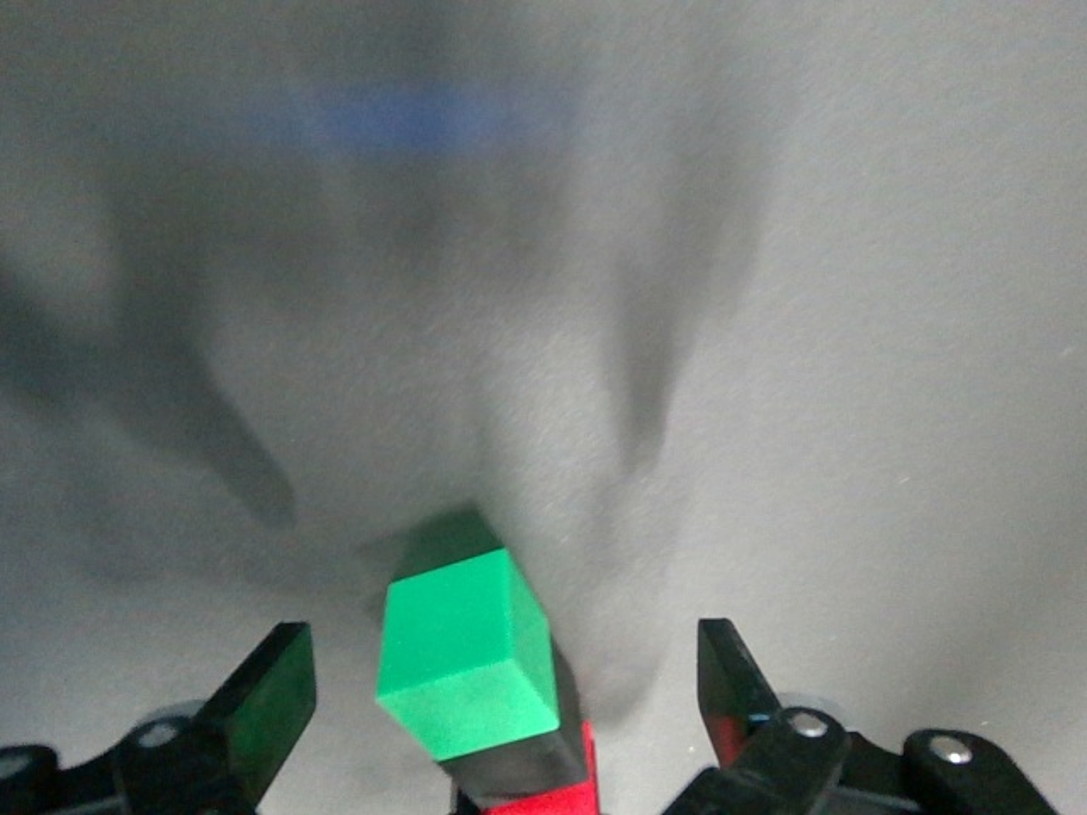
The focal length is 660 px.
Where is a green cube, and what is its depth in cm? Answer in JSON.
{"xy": [466, 674], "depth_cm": 14.6}
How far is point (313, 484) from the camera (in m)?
0.155
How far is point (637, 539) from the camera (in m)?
0.179
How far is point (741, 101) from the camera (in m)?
0.113
